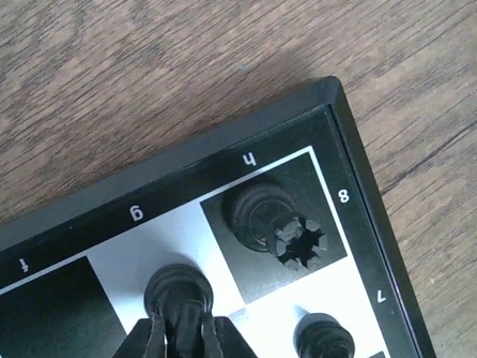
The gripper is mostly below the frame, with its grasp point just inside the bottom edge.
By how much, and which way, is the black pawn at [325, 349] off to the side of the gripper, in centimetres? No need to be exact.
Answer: Right 4 cm
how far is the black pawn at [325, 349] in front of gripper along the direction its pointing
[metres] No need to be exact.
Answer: 0.01 m
